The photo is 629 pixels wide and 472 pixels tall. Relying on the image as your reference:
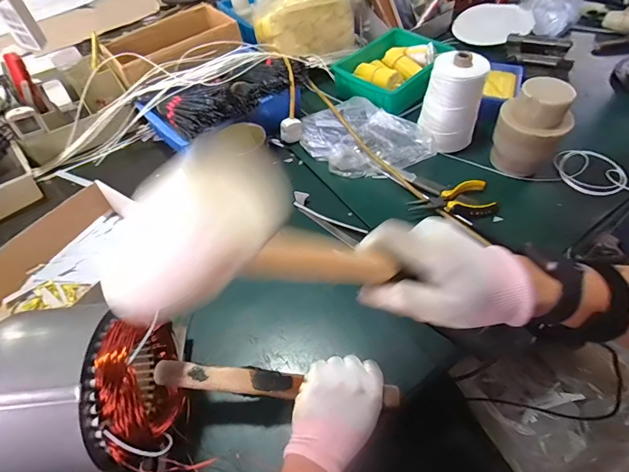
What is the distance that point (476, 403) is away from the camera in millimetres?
750

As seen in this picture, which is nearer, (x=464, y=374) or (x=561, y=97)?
(x=561, y=97)

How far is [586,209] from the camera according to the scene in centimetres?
70.4

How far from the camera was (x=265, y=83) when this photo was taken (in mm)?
754

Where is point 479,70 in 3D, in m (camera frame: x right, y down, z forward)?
(0.287, -0.288, 0.645)

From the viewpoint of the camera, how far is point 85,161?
2.608 feet

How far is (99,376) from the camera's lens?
1.022ft

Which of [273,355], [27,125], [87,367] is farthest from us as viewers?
[27,125]

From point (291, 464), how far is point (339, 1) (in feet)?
3.138

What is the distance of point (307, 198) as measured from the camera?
0.683 meters

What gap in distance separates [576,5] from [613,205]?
72.8cm

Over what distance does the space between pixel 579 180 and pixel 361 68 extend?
1.672ft

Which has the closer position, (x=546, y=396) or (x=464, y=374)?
(x=464, y=374)

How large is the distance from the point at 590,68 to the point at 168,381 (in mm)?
1152

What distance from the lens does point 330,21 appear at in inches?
35.97

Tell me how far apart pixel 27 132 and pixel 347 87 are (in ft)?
2.251

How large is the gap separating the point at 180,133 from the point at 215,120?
7.2cm

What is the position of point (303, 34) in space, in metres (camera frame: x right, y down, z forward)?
(-0.027, -0.489, 0.901)

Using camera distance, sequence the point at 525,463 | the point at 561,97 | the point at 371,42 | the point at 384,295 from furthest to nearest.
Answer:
the point at 371,42, the point at 525,463, the point at 561,97, the point at 384,295

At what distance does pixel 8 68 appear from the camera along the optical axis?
73.2 cm

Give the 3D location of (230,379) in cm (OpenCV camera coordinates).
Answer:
(-9.5, 16.2, 42.0)

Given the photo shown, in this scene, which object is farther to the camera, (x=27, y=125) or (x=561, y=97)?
(x=27, y=125)

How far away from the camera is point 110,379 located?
31.4 centimetres
